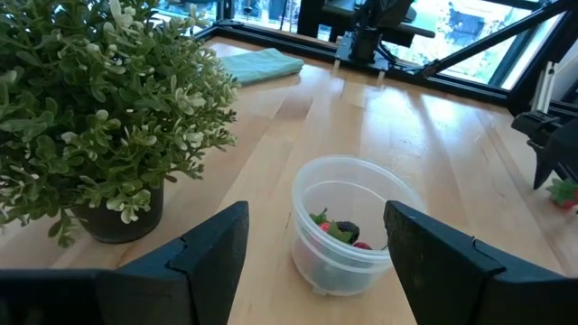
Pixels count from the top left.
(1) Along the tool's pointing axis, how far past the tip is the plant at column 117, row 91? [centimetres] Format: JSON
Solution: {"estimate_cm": 6.1}
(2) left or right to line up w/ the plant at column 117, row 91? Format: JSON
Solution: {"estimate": "left"}
